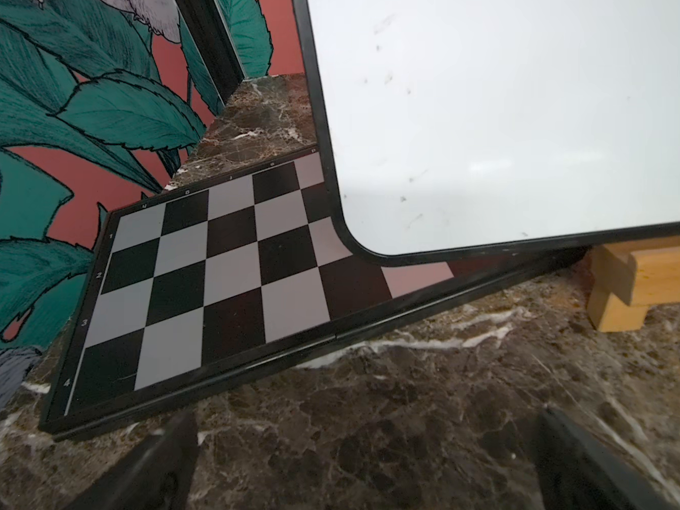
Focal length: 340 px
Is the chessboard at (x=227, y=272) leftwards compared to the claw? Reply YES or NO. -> YES
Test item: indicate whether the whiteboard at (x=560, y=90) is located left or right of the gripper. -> Confirmed: right.
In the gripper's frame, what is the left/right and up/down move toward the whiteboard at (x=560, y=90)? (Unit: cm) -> Aligning the claw with the whiteboard at (x=560, y=90) in the gripper frame takes 7 centimetres right and 7 centimetres up.
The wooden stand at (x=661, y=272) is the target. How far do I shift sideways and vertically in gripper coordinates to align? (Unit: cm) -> The gripper should go 11 centimetres right and 2 centimetres up.
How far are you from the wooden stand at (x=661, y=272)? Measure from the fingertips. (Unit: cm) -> Distance is 12 centimetres.
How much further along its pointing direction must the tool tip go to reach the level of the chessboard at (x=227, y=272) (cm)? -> Looks like 10 centimetres.
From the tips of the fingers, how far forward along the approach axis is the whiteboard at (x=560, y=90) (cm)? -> Approximately 7 centimetres.
